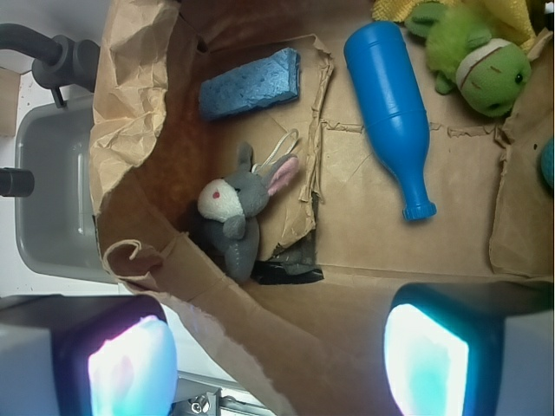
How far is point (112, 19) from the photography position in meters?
0.105

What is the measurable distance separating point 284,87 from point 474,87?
0.333 ft

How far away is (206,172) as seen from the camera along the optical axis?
212 mm

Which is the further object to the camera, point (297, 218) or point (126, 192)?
point (297, 218)

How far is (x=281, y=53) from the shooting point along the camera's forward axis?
16.9 centimetres

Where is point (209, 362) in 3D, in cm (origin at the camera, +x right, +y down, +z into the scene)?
(-4.3, 11.8, 22.0)

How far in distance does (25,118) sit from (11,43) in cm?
14.1

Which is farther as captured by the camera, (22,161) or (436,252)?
(22,161)

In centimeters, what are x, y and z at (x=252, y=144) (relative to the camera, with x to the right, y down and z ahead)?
(-0.8, -4.8, 20.1)

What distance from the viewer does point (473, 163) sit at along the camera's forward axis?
0.524 feet

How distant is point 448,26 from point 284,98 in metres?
0.098

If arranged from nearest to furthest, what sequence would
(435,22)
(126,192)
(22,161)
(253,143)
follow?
(126,192)
(435,22)
(253,143)
(22,161)

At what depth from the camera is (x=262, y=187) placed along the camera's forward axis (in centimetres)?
16.6

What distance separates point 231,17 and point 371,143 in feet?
0.411

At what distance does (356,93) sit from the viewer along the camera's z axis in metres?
0.165

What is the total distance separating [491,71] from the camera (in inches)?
4.89

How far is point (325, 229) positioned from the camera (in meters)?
0.186

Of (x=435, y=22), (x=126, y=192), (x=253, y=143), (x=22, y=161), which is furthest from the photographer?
(x=22, y=161)

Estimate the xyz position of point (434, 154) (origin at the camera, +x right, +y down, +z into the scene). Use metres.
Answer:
(0.102, -0.034, 0.166)

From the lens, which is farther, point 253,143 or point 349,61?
point 253,143

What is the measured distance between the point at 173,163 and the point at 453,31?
18.1cm

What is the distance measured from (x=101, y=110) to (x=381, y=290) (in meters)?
0.182

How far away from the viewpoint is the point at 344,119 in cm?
18.2
